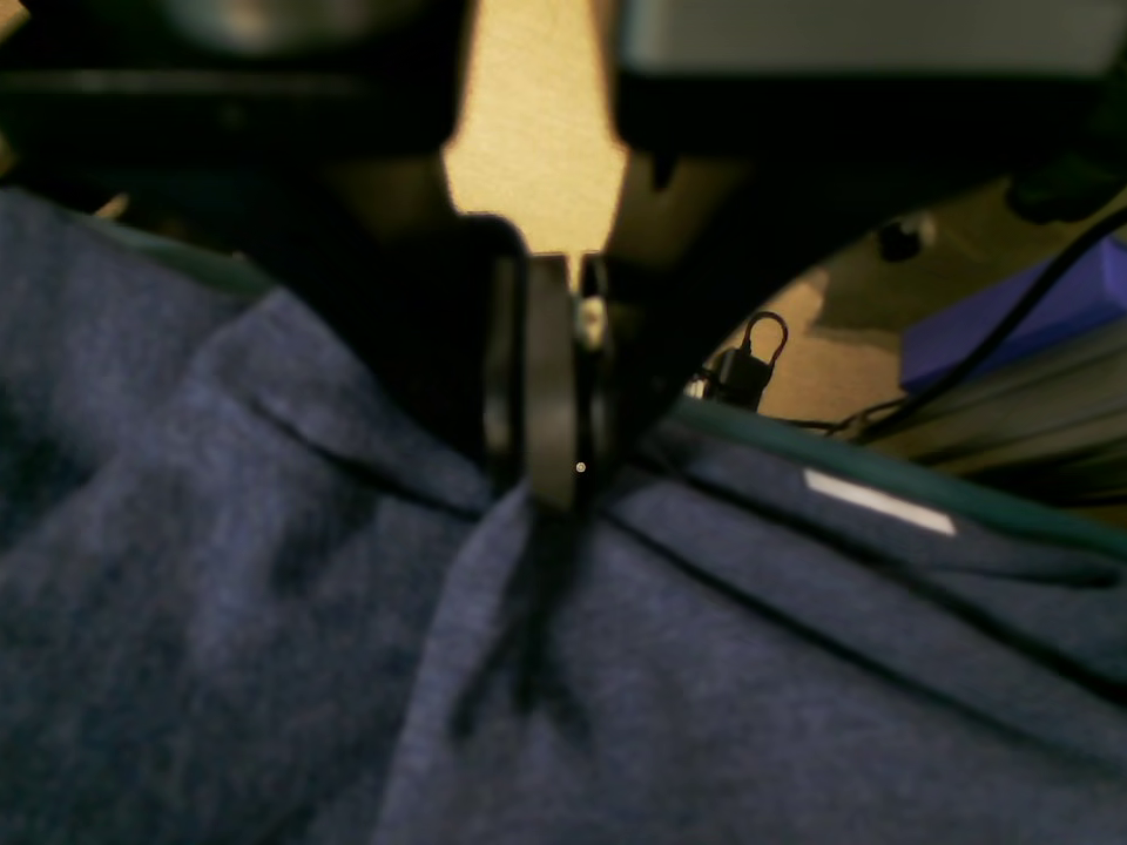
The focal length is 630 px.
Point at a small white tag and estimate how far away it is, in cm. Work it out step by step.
Location: (877, 501)
Edge pixels: (803, 477), (954, 528)
Size in pixels = sqrt((954 - 803)^2 + (528 - 477)^2) = 159 px
Real size ≈ 3.6 cm
Depth = focal length * real size / size in pixels = 630 * 3.6 / 159 = 14.3 cm
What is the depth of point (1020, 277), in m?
0.35
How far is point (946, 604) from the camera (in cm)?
13.9
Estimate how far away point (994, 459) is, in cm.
34.0
